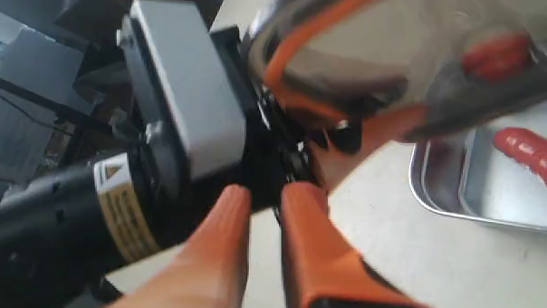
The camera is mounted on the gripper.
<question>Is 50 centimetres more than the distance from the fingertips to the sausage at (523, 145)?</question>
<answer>Yep</answer>
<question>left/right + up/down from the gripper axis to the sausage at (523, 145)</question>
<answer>Right 20.5 centimetres; down 8.8 centimetres</answer>
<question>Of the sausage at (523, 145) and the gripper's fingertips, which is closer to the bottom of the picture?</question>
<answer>The gripper's fingertips</answer>
